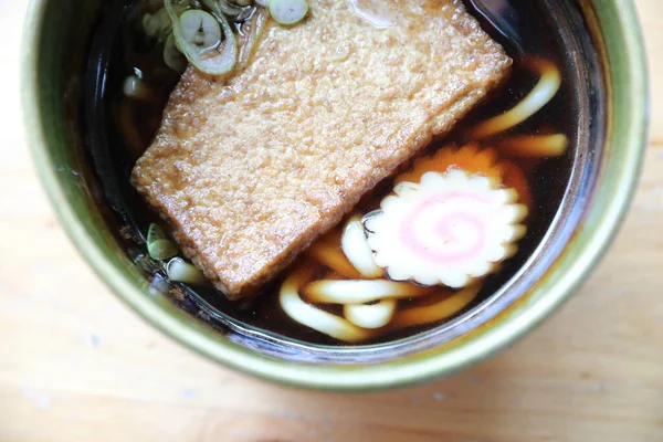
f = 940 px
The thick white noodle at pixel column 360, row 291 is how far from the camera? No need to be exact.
Somewhere near 25 centimeters.

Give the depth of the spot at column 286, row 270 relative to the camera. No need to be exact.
26 centimeters, roughly.

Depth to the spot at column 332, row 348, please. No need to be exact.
Roughly 25 centimeters from the viewpoint.

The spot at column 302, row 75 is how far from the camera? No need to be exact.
Maybe 25 centimeters.

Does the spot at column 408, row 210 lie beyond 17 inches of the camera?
no

